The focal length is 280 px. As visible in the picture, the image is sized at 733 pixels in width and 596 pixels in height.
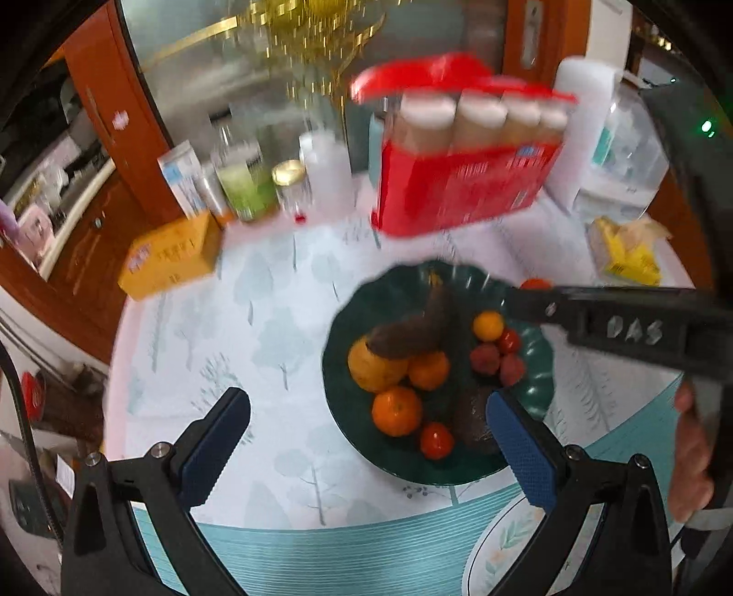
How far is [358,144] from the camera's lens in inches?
16.81

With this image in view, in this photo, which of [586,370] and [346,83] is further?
[346,83]

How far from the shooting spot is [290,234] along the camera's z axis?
0.394 metres

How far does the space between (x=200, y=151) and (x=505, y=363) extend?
0.542m

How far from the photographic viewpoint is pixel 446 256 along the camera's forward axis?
353 millimetres

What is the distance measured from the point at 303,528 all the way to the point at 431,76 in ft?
1.465

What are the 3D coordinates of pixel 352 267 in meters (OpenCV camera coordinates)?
(-0.015, -0.055, 0.354)

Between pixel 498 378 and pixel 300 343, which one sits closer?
pixel 498 378

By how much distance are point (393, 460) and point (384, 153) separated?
29.2 centimetres

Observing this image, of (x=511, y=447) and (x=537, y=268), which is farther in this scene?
(x=537, y=268)

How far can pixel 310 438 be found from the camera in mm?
253

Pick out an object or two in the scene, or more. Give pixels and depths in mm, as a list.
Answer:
- green plate (541, 390): 236 mm
- red cup pack (463, 193): 305 mm

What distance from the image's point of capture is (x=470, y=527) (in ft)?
0.639

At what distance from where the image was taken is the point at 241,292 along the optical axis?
34.8 centimetres

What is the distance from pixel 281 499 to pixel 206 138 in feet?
1.719

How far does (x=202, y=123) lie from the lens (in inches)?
12.95

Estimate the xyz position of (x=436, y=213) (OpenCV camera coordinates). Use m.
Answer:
(0.090, -0.122, 0.331)

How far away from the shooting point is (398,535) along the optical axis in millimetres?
199
